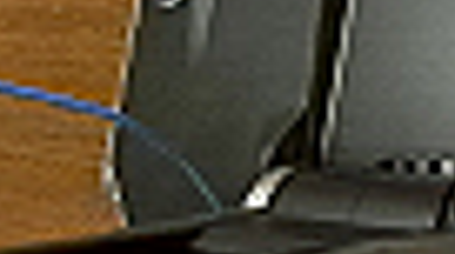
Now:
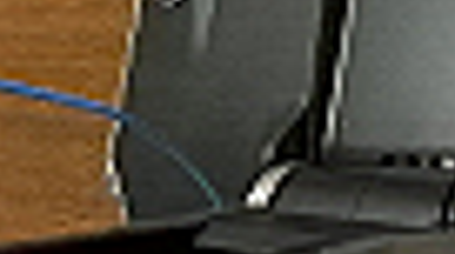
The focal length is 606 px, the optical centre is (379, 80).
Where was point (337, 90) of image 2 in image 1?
[337, 87]
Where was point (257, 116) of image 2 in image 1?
[256, 118]
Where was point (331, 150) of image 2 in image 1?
[330, 149]
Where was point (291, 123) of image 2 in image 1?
[290, 123]
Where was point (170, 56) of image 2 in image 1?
[169, 57]
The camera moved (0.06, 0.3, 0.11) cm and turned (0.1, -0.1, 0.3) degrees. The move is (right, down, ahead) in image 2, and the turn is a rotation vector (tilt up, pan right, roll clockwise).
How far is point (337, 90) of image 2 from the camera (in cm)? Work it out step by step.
In image 1: (337, 87)
Lens distortion: small
Without the rotation = (337, 87) rotated by (-0.1, 0.1, -0.3) degrees = (338, 88)
Shift in y = 88 − 90 = -2 px, too small to triangulate
Depth ≈ 52.3 cm
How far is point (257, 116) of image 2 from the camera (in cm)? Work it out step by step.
In image 1: (256, 118)
Lens distortion: small
Without the rotation = (256, 118) rotated by (-0.1, 0.1, -0.3) degrees = (257, 120)
Shift in y = 120 − 116 = 4 px, too small to triangulate
Depth ≈ 52.7 cm
